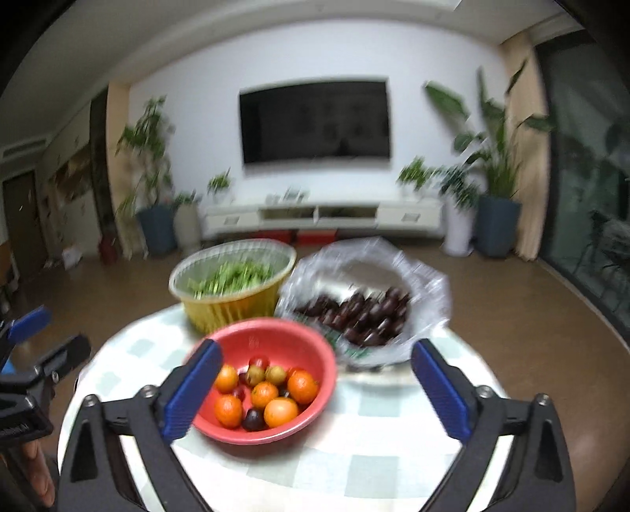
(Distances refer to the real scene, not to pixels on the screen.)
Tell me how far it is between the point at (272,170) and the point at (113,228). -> 2.2m
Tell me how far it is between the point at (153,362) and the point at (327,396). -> 0.3m
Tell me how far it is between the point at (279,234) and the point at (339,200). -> 0.6m
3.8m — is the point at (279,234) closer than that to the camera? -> yes
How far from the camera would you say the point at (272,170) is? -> 2.0m
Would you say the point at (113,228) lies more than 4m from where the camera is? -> no
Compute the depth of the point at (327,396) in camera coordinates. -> 0.2m
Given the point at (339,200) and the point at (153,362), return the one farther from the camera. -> the point at (339,200)
